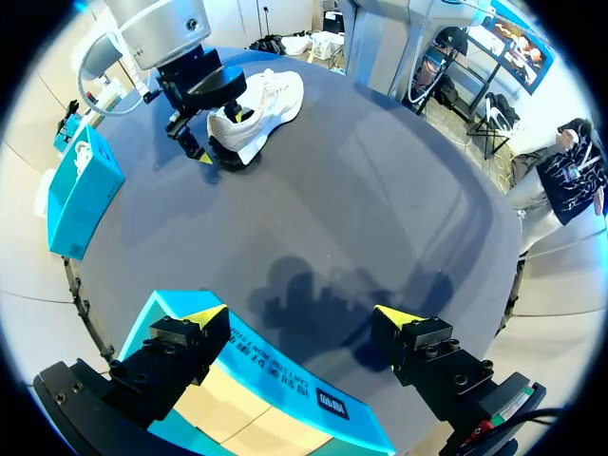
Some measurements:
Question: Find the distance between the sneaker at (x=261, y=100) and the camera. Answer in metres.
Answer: The sneaker at (x=261, y=100) sits about 0.304 m away.

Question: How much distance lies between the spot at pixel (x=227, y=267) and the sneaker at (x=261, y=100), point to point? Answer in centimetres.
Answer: Just about 30.5 cm.

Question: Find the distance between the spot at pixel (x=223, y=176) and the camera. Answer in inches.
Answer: Roughly 14.4 in from the viewpoint.

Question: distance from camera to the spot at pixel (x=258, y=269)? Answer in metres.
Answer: Around 0.319 m.

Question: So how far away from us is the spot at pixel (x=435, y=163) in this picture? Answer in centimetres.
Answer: It's about 37.5 cm away.

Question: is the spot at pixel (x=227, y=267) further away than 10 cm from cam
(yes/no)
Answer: Yes

